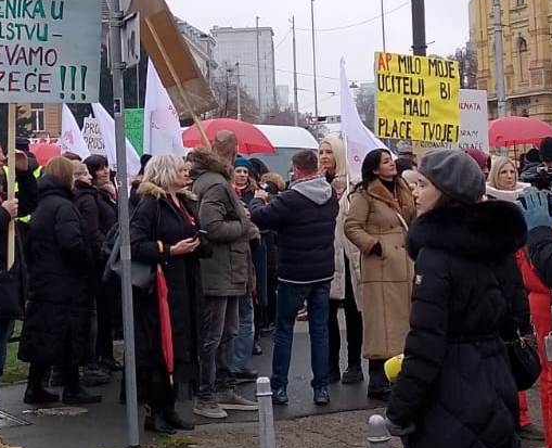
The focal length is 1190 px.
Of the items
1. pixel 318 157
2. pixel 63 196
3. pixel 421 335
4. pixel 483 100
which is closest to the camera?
pixel 421 335

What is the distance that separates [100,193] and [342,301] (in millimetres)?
2480

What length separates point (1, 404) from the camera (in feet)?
32.3

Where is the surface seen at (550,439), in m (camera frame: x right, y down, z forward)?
(1.68, 1.33, 7.56)

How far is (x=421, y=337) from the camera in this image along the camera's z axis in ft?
14.6

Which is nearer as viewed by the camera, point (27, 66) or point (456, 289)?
point (456, 289)

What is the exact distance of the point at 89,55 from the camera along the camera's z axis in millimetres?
8390

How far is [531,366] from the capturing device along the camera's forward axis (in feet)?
15.4

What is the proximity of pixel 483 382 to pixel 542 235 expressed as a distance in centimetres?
104

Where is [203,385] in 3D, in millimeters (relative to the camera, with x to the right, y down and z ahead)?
(-596, 1323, 9751)

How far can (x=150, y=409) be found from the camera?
875cm

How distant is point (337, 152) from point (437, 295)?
23.3 feet

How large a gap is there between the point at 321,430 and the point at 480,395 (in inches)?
185

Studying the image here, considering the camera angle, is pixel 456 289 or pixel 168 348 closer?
pixel 456 289

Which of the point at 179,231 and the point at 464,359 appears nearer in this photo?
the point at 464,359

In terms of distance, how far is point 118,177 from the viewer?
802 centimetres

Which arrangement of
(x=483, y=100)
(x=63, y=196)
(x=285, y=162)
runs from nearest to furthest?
(x=63, y=196)
(x=483, y=100)
(x=285, y=162)

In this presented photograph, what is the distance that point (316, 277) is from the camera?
391 inches

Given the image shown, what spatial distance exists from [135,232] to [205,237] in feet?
2.15

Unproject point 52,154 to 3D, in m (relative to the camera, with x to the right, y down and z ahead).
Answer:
(-3.50, -1.09, 18.47)

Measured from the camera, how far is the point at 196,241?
341 inches

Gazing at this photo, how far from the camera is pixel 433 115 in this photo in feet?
46.3

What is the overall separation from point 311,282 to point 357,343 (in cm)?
143
